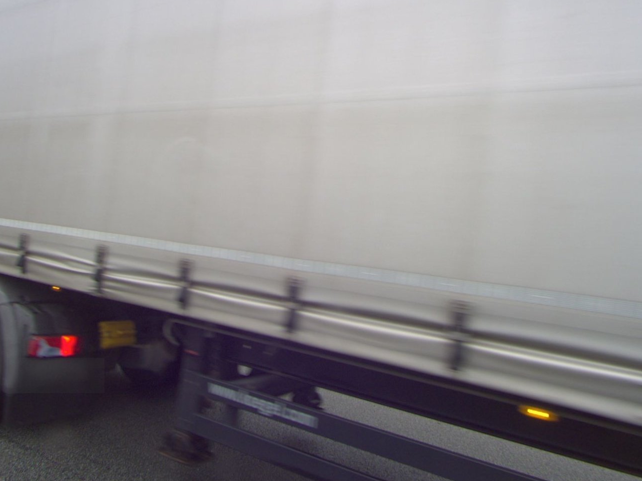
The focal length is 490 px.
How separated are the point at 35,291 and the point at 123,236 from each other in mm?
1177

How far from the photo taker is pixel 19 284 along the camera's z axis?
3334mm

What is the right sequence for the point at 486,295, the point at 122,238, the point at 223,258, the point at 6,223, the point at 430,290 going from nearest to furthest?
the point at 486,295 < the point at 430,290 < the point at 223,258 < the point at 122,238 < the point at 6,223

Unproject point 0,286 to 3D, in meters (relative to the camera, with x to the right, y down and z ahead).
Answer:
(-3.16, 0.43, 4.61)

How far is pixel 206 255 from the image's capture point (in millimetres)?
2352

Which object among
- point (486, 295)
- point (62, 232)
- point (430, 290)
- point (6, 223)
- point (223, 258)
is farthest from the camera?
point (6, 223)

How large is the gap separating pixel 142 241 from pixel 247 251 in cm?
68

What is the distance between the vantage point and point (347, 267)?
2048 millimetres

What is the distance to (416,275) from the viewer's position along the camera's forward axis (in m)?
1.92

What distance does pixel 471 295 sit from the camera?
1829 mm

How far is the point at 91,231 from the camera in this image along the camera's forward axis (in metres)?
2.77

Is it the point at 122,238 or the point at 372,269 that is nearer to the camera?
the point at 372,269

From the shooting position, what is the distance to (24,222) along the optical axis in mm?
3184

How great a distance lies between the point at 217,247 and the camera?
237cm

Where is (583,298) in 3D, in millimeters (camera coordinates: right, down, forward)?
(852, 184, 1678)

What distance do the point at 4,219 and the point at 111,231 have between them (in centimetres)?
120

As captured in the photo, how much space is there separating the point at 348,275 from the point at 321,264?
14 cm

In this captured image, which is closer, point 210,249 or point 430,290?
point 430,290

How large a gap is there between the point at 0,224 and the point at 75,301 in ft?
2.40

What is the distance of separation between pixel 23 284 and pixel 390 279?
2765mm

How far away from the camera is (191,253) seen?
7.90ft

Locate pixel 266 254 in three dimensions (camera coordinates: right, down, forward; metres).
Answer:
(-0.25, 0.06, 2.25)

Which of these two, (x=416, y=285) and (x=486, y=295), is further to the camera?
(x=416, y=285)
